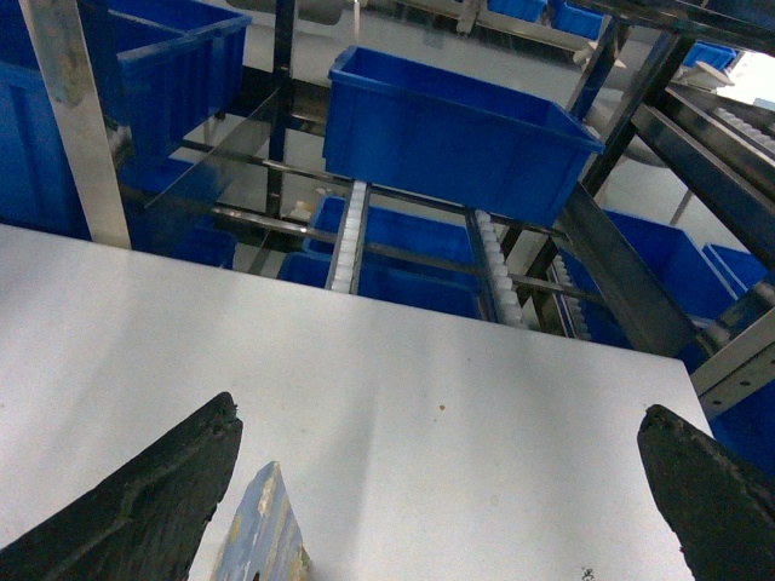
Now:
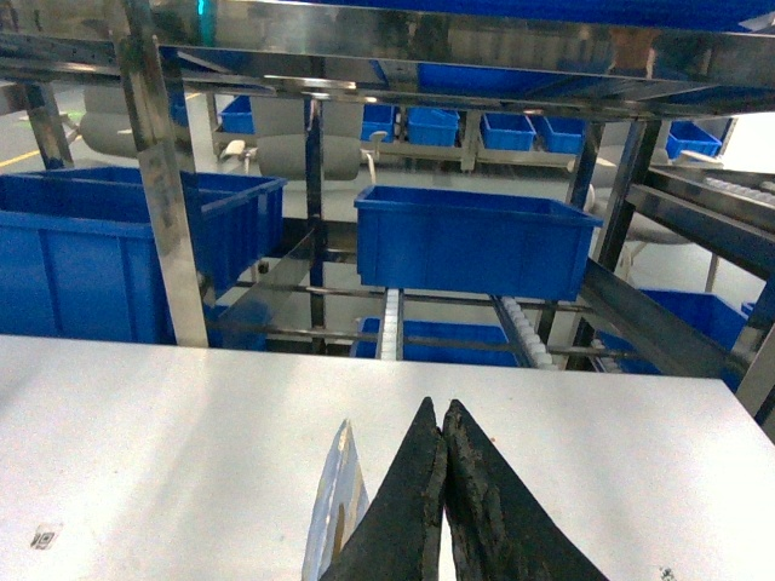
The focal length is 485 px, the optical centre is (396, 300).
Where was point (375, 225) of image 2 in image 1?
[350, 106]
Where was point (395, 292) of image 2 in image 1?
[362, 186]
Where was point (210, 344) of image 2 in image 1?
[132, 243]
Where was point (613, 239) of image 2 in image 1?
[605, 161]
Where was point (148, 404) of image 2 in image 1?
[48, 318]
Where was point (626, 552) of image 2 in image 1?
[554, 548]
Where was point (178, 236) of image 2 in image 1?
[85, 111]
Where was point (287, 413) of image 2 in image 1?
[218, 348]
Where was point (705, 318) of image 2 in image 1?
[666, 253]
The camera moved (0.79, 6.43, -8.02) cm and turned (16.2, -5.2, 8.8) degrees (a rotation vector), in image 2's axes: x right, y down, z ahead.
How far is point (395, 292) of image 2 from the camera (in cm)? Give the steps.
Same point in image 1: (362, 186)
Lens distortion: small
With the camera's turn undone = (362, 186) rotated by (-16.2, 5.2, -8.8) degrees = (400, 328)
Parallax in y = 328 - 292 = 36 px
Pixels from centre = 328 - 300 = 28 px
Depth = (focal length * move down - pixels from centre * move ahead) / parallax = (485 * 6.43 - 28 * (-8.02)) / 36 = (3118.55 - (-224.56)) / 36 = 3343.11 / 36 = 92.9 cm
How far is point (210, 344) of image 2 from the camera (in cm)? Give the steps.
Same point in image 1: (132, 243)
Lens distortion: small
With the camera's turn undone = (132, 243) rotated by (-16.2, 5.2, -8.8) degrees = (187, 417)
Parallax in y = 417 - 344 = 73 px
Pixels from centre = 417 - 300 = 117 px
Depth = (focal length * move down - pixels from centre * move ahead) / parallax = (485 * 6.43 - 117 * (-8.02)) / 73 = (3118.55 - (-938.34)) / 73 = 4056.89 / 73 = 55.6 cm
